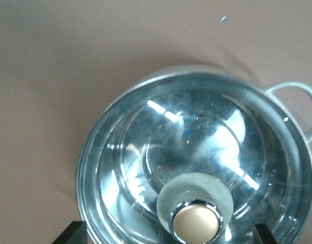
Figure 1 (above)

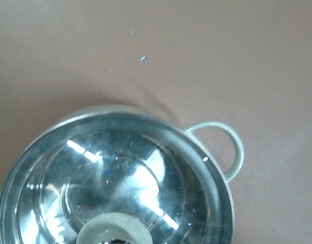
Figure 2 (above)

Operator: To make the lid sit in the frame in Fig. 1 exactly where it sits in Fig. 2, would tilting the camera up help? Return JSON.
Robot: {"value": "yes"}
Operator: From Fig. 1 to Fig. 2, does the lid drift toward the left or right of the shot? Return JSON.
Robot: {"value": "left"}
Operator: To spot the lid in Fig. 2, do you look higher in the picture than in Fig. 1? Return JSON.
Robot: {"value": "no"}
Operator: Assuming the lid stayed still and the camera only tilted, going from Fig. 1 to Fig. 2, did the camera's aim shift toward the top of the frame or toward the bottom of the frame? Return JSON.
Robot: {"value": "toward the top of the frame"}
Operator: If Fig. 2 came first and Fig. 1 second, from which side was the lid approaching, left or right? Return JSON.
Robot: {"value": "left"}
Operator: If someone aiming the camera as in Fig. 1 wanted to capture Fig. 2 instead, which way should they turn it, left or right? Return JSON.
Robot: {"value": "right"}
